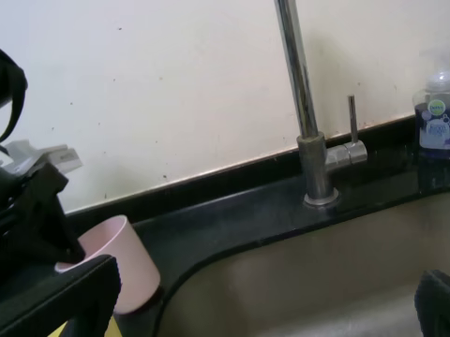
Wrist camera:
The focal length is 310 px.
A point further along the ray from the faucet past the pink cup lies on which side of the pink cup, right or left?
left

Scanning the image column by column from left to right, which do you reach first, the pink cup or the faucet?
the pink cup

